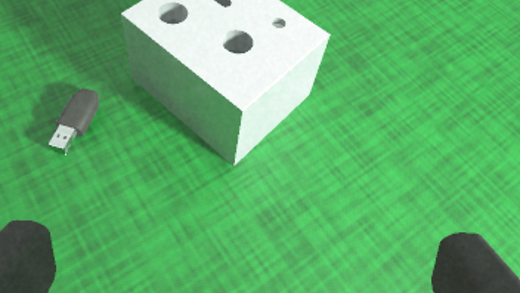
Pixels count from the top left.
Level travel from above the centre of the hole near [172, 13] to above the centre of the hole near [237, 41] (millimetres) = 35 mm
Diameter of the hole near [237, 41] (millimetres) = 15 mm
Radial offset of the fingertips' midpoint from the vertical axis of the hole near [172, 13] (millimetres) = 142 mm
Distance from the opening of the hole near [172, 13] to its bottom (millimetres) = 12 mm
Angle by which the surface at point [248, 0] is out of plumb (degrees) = 90 deg
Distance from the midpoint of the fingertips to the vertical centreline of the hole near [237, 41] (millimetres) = 124 mm
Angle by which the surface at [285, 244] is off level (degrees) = 0 deg
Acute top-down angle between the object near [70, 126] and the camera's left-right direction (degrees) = 77 deg
